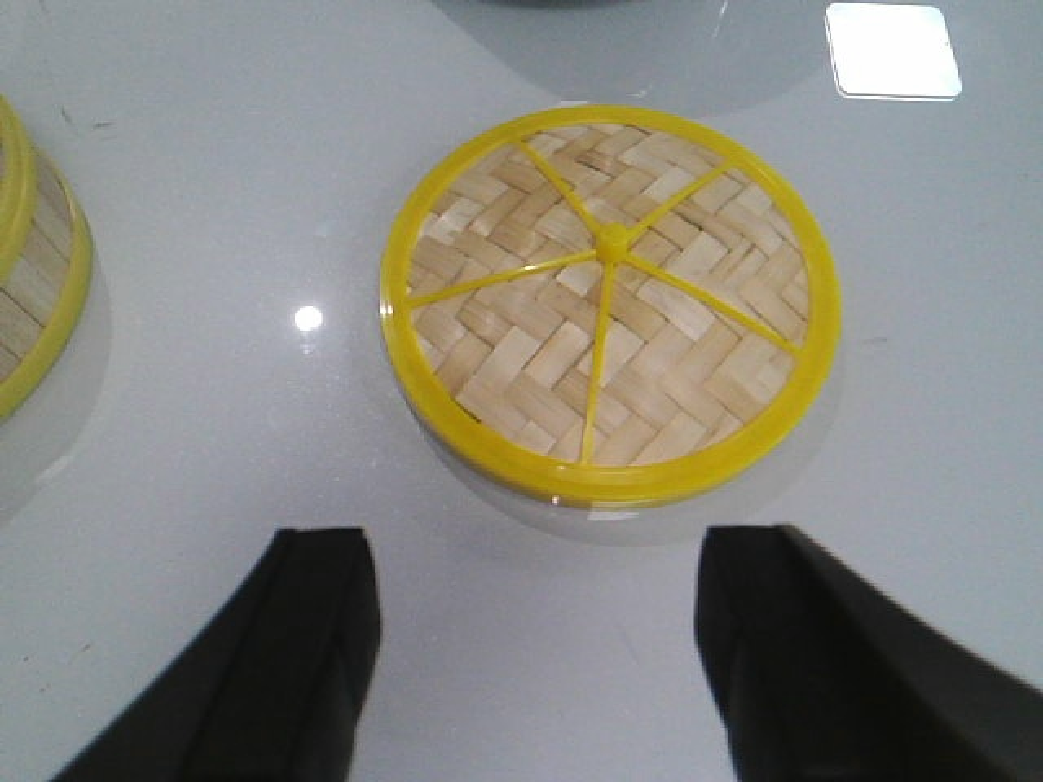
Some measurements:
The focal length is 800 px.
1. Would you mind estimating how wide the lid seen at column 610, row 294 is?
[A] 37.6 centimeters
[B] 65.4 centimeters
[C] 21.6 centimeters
[C]
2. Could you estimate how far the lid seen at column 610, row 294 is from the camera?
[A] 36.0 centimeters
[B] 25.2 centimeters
[A]
